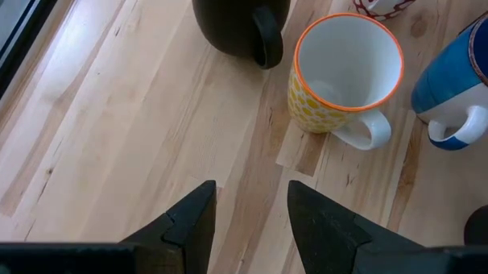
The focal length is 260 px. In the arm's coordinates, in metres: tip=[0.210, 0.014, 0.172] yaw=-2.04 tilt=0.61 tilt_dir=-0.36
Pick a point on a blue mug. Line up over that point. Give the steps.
Blue mug: at (449, 96)
Where the gripper would land: (255, 207)
Offset right in the picture ≈ 0.176 m
Offset up in the picture ≈ 0.093 m
Picture right, in the arm's axes = (cos(yaw), sin(yaw)) = (cos(-2.04), sin(-2.04)) = (-0.452, -0.892)
Picture up, in the arm's axes = (-sin(yaw), cos(yaw)) = (0.892, -0.452)
Move = offset right · picture right + offset up · picture up = 0.176 · (-0.452, -0.892) + 0.093 · (0.892, -0.452) = (0.003, -0.199) m
New position = tip + move = (0.210, 0.014) + (0.003, -0.199) = (0.213, -0.185) m
Distance to move = √(0.003² + (-0.199)²) = 0.199 m
Lined up to begin with (within 0.02 m)? 0.199 ≥ 0.02, so no
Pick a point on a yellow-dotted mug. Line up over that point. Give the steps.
Yellow-dotted mug: at (347, 69)
Where the gripper would land: (255, 207)
Offset right in the picture ≈ 0.097 m
Offset up in the picture ≈ 0.133 m
Picture right, in the arm's axes = (cos(yaw), sin(yaw)) = (cos(-2.04), sin(-2.04)) = (-0.452, -0.892)
Picture up, in the arm's axes = (-sin(yaw), cos(yaw)) = (0.892, -0.452)
Move = offset right · picture right + offset up · picture up = 0.097 · (-0.452, -0.892) + 0.133 · (0.892, -0.452) = (0.075, -0.147) m
New position = tip + move = (0.210, 0.014) + (0.075, -0.147) = (0.285, -0.133) m
Distance to move = √(0.075² + (-0.147)²) = 0.165 m
Lined up to begin with (within 0.02 m)? 0.165 ≥ 0.02, so no
